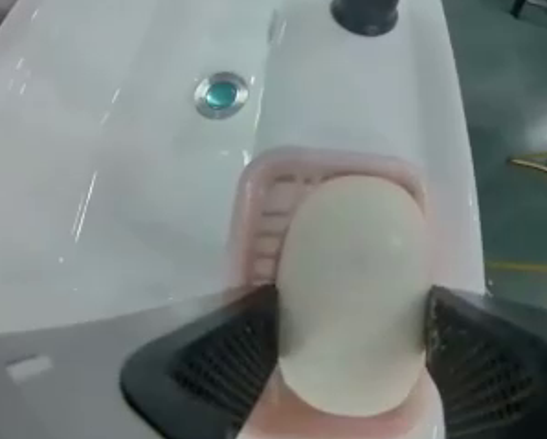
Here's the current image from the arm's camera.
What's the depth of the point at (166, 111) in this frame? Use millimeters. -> Roughly 289 mm.
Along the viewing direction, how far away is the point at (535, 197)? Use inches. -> Roughly 20.6 in.
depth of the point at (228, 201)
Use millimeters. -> Roughly 268 mm.
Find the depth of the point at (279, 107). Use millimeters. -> Roughly 149 mm.
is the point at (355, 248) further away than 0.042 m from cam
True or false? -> True.
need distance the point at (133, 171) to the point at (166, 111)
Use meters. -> Roughly 0.072 m.
